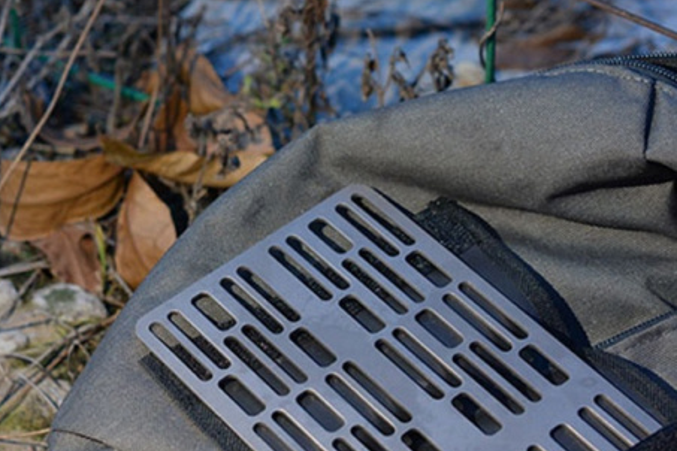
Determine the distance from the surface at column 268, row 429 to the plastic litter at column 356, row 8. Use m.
~0.660 metres.

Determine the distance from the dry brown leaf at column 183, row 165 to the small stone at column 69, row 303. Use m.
~0.135 metres.

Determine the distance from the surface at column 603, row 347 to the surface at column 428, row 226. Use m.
~0.139 metres.

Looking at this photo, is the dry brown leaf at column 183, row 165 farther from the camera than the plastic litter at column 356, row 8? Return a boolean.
False

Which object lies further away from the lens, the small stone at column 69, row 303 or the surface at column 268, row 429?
The small stone at column 69, row 303.

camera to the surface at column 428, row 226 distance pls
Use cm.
~122.0 centimetres.

